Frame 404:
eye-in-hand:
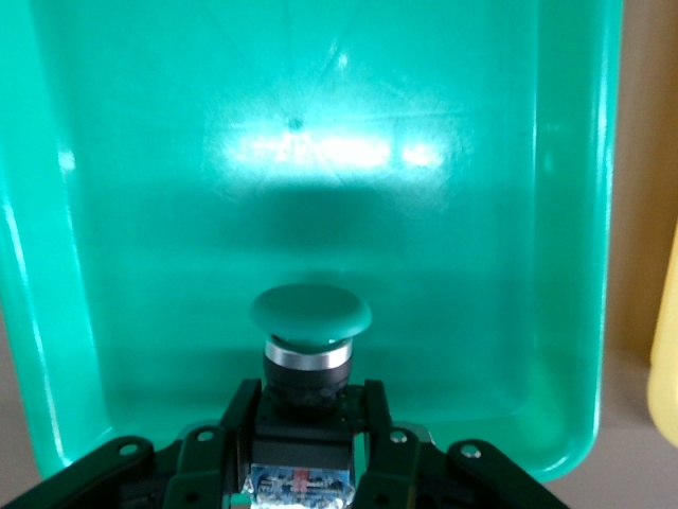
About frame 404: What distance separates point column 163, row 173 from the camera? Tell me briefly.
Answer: 7.2 in or so.
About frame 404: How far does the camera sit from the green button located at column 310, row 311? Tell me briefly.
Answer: The depth is 5.3 in.
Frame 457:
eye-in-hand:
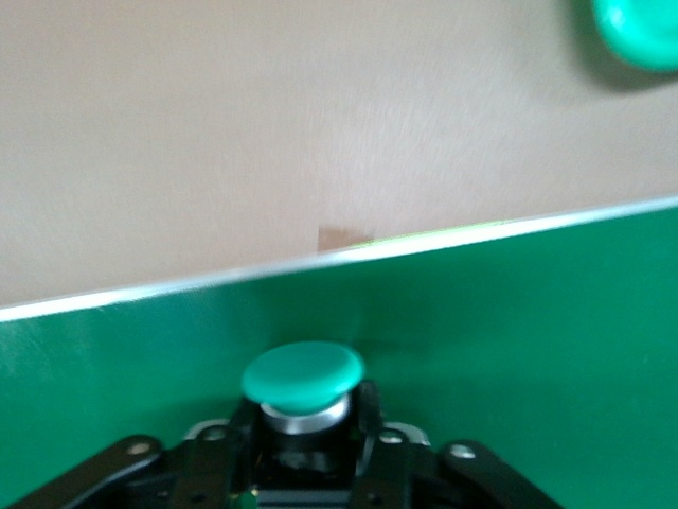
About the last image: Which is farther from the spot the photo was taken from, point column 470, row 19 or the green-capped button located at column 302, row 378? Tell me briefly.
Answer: It's point column 470, row 19.
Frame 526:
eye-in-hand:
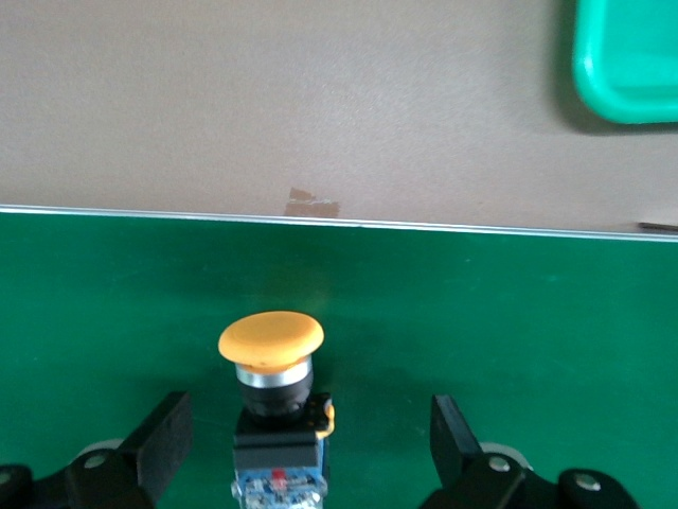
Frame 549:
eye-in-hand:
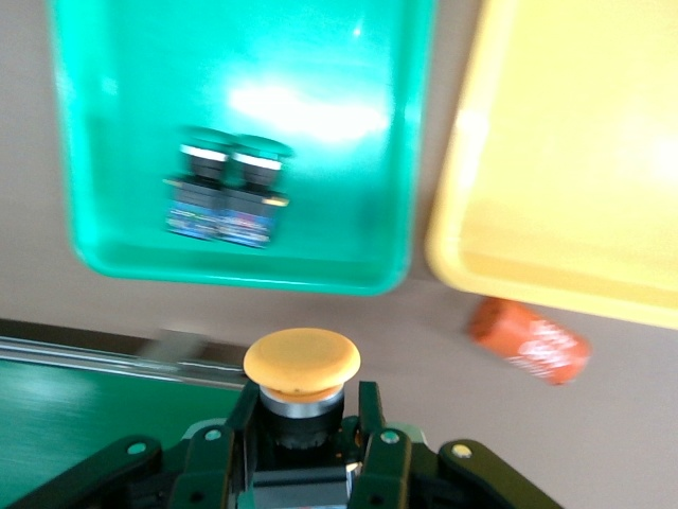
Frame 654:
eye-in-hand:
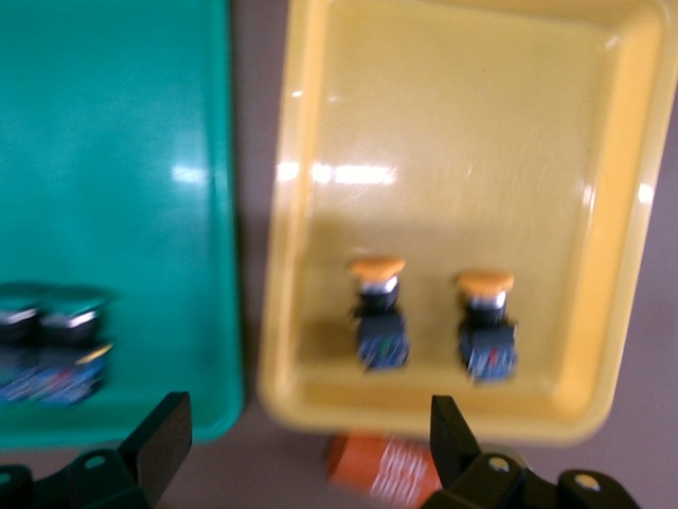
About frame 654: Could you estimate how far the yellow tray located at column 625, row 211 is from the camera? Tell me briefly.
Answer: Close to 11.8 in.
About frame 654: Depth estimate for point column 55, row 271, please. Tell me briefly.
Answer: It's about 11.7 in away.
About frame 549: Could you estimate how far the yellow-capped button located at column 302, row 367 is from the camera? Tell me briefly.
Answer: Somewhere near 5.4 in.
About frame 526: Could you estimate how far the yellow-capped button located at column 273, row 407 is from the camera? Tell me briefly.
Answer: That's 5.7 in.
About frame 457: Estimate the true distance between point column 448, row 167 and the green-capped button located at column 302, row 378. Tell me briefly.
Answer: Approximately 5.2 in.
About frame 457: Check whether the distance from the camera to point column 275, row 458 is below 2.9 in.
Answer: no
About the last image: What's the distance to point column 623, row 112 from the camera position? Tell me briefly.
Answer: That's 11.9 in.
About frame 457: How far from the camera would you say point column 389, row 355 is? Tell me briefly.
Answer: It's roughly 5.7 in from the lens.
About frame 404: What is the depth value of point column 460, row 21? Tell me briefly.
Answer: 6.8 in from the camera.
